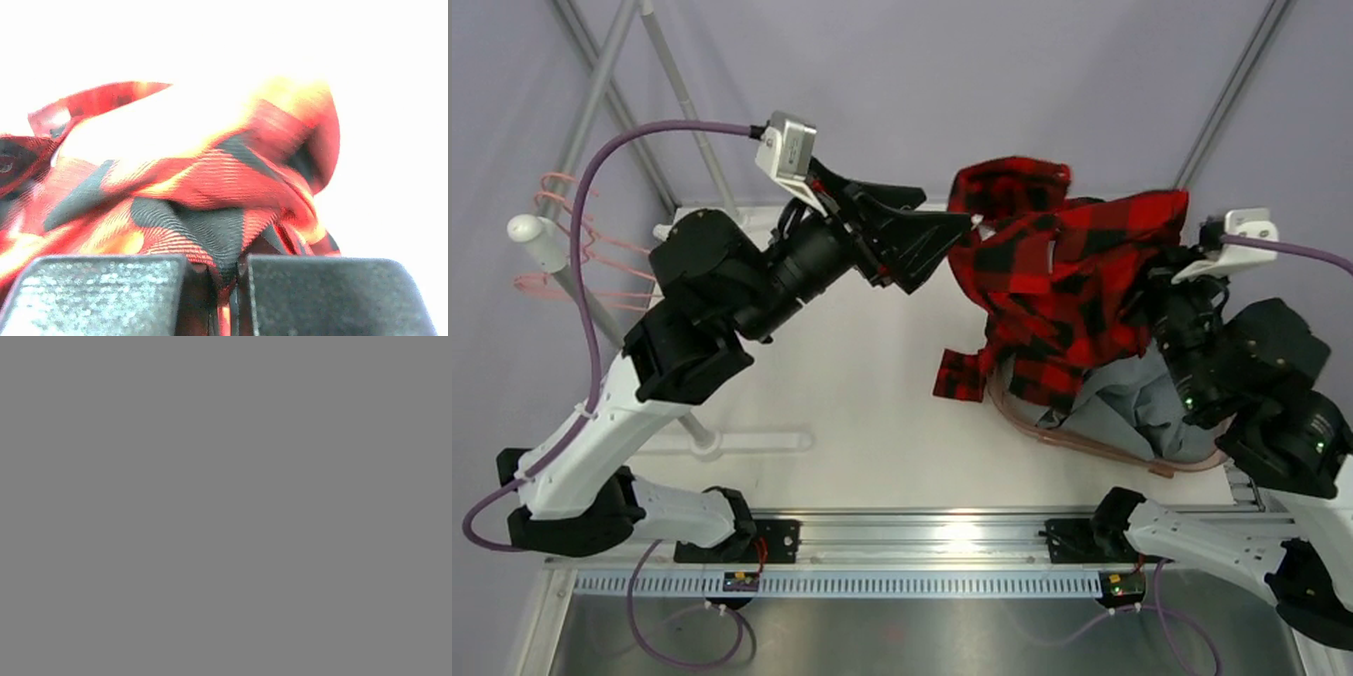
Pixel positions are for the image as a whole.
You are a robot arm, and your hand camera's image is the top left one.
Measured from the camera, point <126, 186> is 4.0 inches away.
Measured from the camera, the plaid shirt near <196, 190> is 3.8 inches away.
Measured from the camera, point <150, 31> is 25.7 inches away.
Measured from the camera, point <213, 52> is 26.1 inches away.
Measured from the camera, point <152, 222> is 3.5 inches away.
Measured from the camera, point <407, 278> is 1.3 inches away.
